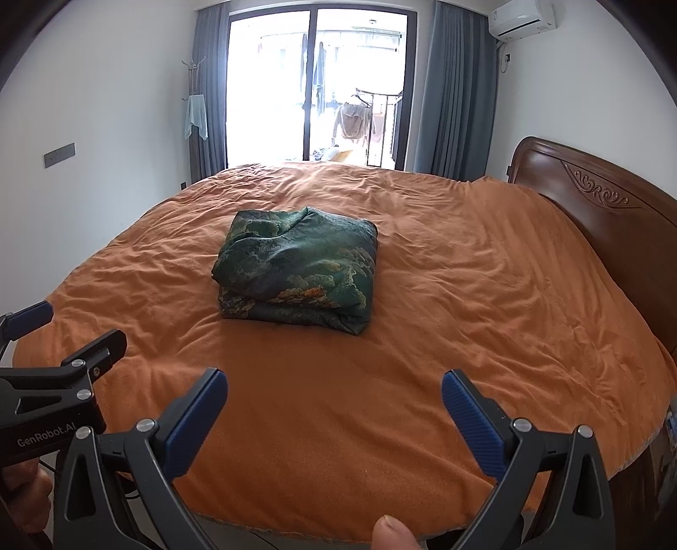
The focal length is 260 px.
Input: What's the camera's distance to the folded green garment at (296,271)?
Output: Estimated at 39.7 centimeters.
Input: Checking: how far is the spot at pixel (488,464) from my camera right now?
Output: The depth is 6.1 centimeters.
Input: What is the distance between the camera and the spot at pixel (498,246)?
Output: Roughly 75.9 centimeters from the viewpoint.
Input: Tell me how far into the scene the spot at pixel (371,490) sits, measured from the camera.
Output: Looks like 22.1 centimeters.
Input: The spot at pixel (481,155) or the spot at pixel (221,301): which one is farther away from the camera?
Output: The spot at pixel (481,155) is deeper.
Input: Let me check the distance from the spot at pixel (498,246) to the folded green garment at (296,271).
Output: Estimated: 73.5 centimeters.
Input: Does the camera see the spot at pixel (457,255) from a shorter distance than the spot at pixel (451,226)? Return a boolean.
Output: True
